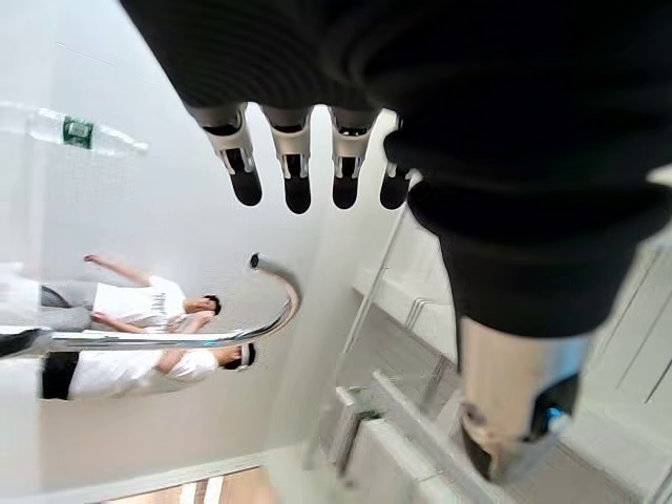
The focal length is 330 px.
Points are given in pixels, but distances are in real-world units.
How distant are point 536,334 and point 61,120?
0.963 m

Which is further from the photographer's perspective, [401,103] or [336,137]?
[336,137]

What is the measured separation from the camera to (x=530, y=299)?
0.072m

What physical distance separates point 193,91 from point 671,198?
0.108 m

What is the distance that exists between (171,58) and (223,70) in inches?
0.44

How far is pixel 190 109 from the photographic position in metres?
0.100

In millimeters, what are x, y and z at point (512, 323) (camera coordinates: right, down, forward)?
(45, 14, 84)

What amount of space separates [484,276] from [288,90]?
0.200ft

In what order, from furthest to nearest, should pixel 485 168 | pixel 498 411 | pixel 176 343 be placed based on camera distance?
pixel 176 343 → pixel 498 411 → pixel 485 168

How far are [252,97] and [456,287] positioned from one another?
69mm

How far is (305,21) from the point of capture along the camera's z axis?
5.4cm

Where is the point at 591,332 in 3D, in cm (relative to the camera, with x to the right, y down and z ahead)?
(7.2, 1.8, 9.2)

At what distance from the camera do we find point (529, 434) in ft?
0.443

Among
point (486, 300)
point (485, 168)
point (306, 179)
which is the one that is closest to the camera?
point (485, 168)

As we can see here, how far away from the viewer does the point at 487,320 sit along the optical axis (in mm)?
88

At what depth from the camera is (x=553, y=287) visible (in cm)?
6.6

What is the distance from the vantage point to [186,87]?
81mm

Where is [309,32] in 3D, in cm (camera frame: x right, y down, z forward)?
(-0.5, -4.1, 5.5)

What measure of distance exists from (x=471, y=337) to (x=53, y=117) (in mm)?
953

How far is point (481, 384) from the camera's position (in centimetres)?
12.4

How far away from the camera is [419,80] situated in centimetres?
4.9

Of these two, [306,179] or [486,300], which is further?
[306,179]

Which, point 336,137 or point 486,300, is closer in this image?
point 486,300
